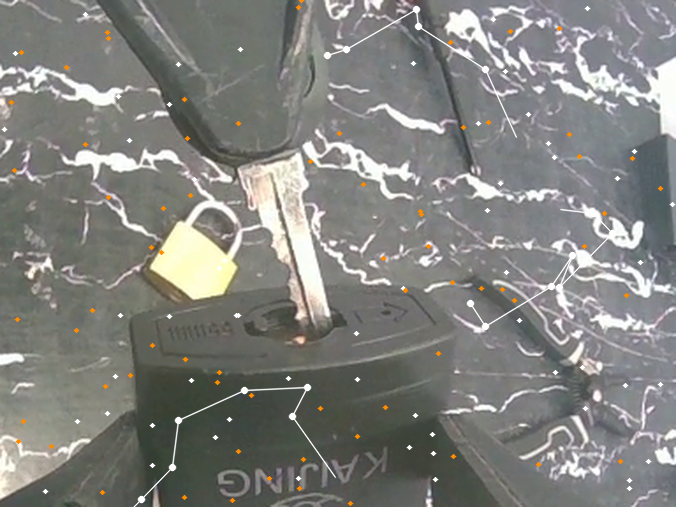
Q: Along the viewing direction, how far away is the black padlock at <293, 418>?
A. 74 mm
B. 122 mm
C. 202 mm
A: B
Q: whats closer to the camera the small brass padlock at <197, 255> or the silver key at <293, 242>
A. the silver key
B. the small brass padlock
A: A
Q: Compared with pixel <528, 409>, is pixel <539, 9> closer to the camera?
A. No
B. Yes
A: A
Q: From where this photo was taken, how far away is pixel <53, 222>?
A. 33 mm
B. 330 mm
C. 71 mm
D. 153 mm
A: B
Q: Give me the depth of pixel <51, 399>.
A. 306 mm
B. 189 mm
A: A
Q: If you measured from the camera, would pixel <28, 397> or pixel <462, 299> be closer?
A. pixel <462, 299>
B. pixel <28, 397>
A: B
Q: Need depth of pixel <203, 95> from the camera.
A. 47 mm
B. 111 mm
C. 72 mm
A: B
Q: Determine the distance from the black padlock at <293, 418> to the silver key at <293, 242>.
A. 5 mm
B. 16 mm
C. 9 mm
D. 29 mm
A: D
